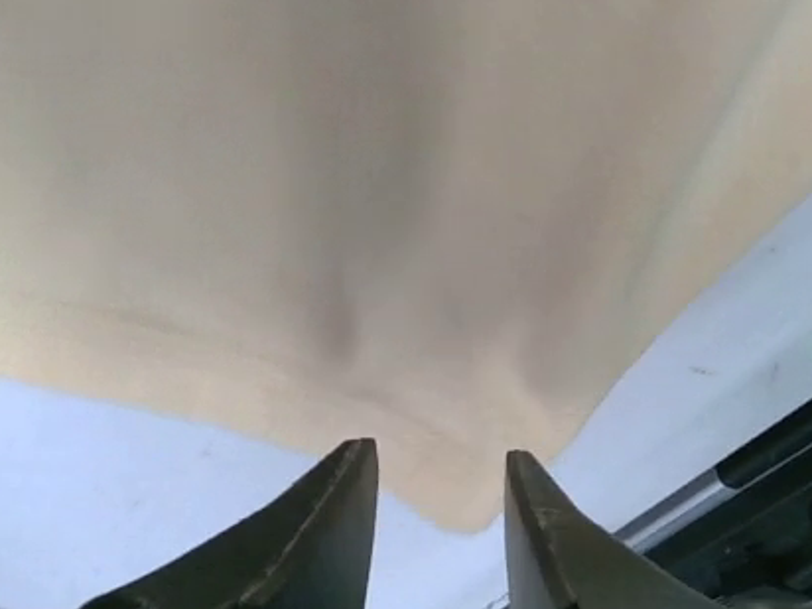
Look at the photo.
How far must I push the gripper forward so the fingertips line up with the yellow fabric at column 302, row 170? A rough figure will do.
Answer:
3 centimeters
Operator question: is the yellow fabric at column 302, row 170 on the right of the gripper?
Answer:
no
